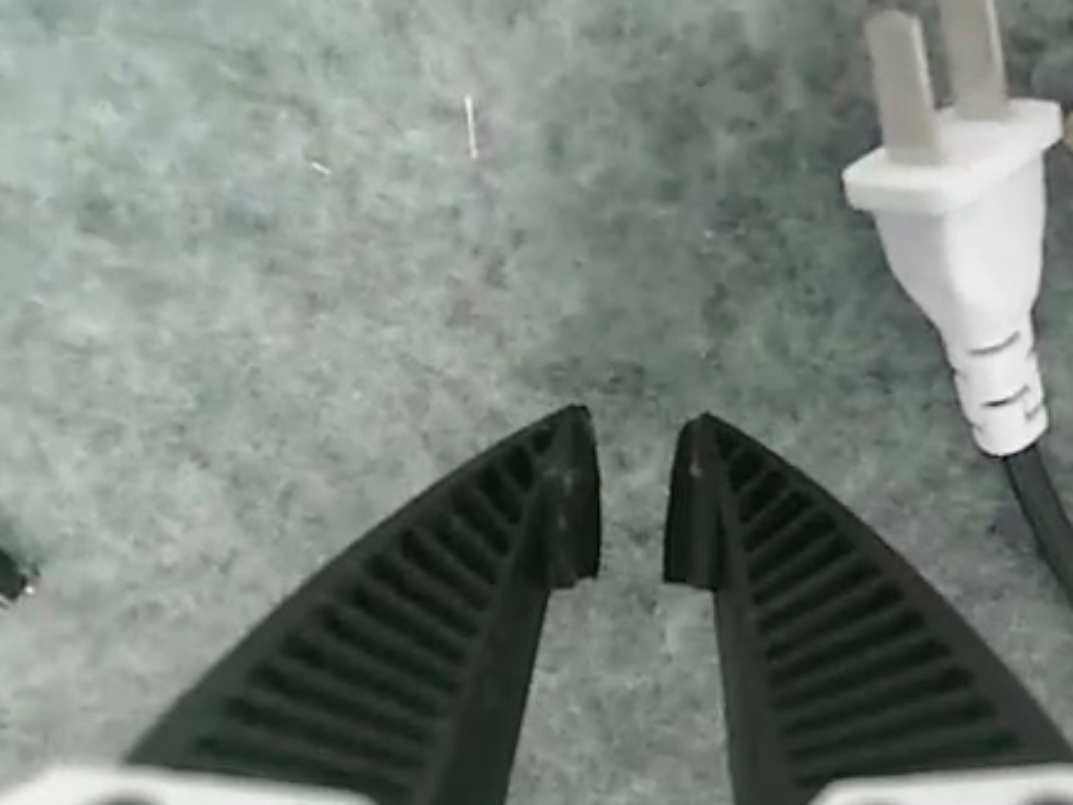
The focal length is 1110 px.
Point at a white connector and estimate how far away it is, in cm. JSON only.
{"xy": [950, 187], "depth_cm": 11.3}
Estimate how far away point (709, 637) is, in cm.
13.9
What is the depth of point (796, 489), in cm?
11.1
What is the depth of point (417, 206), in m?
0.129
